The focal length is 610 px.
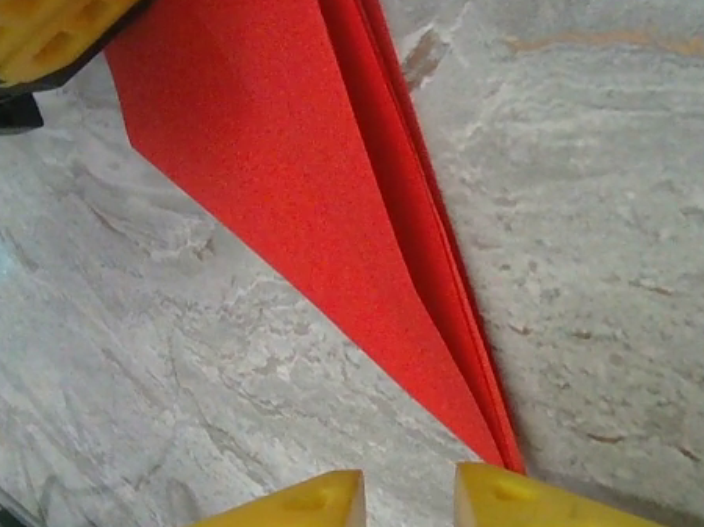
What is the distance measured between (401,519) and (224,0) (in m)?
0.116

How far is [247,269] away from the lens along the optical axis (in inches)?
6.01

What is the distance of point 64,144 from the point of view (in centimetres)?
21.6

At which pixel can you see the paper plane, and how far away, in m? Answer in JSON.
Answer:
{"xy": [294, 155], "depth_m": 0.124}

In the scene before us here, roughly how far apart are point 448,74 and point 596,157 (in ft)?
0.092

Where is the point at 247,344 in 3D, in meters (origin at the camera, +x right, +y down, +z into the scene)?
(-0.027, 0.021, 0.162)

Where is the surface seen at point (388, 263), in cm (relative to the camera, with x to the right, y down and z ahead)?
(0.7, 0.0, 11.2)

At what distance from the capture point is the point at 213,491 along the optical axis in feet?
0.659

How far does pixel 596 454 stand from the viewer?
9.3cm

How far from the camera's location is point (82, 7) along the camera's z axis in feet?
0.428

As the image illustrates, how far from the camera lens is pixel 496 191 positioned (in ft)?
0.311

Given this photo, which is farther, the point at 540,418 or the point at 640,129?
the point at 540,418

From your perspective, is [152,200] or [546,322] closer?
[546,322]

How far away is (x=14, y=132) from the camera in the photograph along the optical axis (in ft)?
0.573

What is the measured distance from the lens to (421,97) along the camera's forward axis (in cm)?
10.1

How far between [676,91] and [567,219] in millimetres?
23

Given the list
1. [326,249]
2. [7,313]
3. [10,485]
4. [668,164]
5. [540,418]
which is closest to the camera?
[668,164]

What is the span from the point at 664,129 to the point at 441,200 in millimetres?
38
